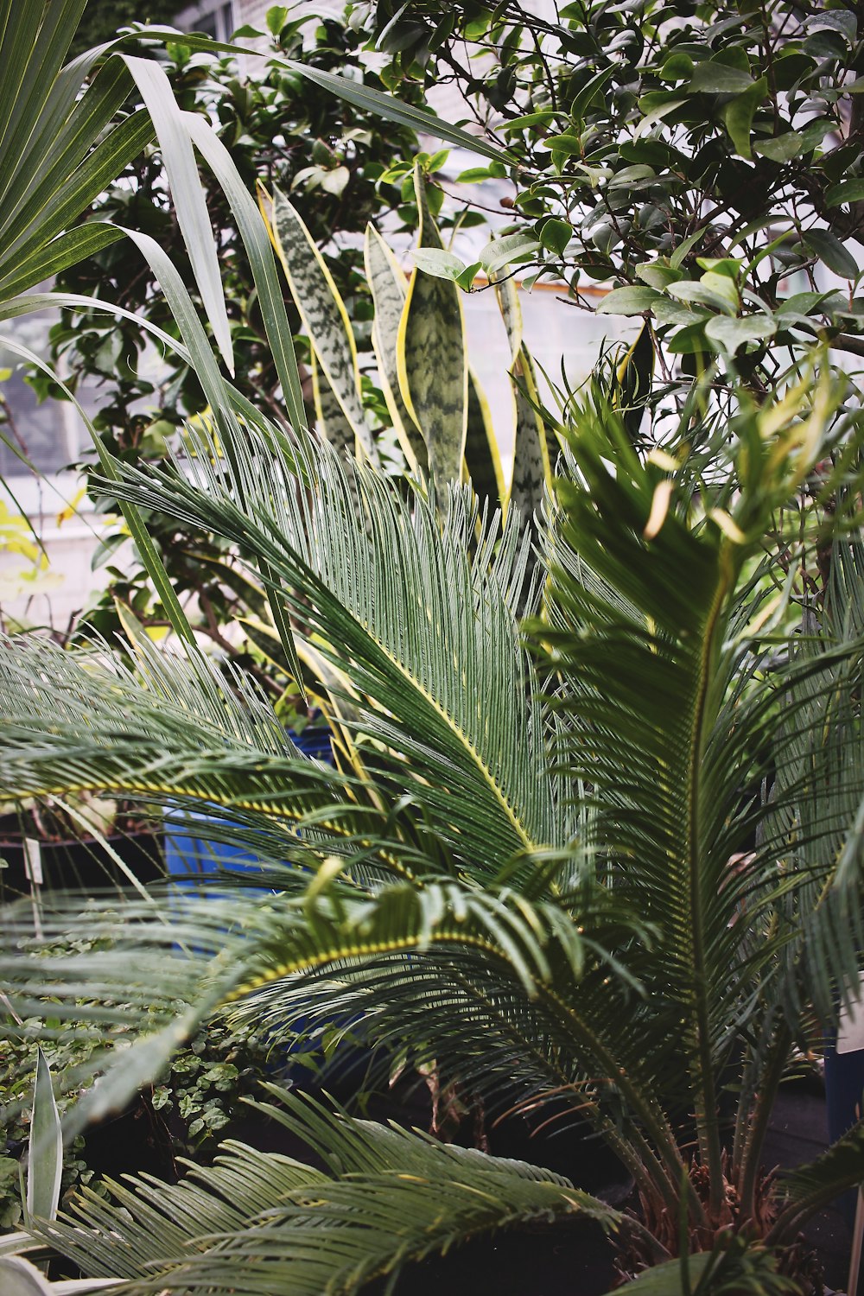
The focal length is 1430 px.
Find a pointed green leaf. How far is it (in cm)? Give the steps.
Position in the image: (186, 192)
Endpoints: (147, 60), (232, 371)
Span in pixels = √((232 - 147)² + (371 - 60)²) = 322 px
Physical span ≈ 34.2 cm
Distance from the camera = focal length × physical span / span in pixels = 1430 × 34.2 / 322 = 151.9 cm
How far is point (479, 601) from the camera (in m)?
1.482
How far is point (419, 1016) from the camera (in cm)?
137.0
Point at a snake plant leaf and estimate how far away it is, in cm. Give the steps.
Position in the image: (434, 358)
Endpoints: (419, 163), (441, 482)
Span in pixels = √((441 - 419)² + (482 - 163)²) = 320 px
Physical span ≈ 44.3 cm
Distance from the camera = focal length × physical span / span in pixels = 1430 × 44.3 / 320 = 198.0 cm
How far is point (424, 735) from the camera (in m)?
1.415
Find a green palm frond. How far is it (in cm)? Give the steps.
Position in the image: (397, 630)
Endpoints: (230, 428), (563, 844)
Span in pixels = √((563 - 230)² + (844 - 428)²) = 533 px
Physical span ≈ 53.8 cm
Distance from the camera = focal length × physical span / span in pixels = 1430 × 53.8 / 533 = 144.3 cm
